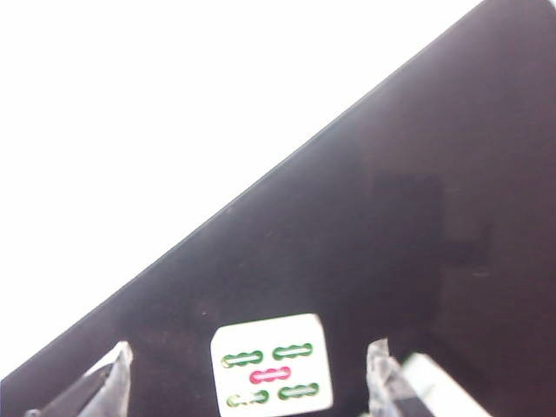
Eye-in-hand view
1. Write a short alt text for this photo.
Mahjong tile between two gripper fingers
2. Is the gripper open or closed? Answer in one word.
Open
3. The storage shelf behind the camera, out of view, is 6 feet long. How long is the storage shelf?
The storage shelf is 6 feet long.
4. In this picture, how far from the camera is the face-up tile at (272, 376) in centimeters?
That's 15.9 cm.
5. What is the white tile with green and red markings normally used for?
playing mahjong
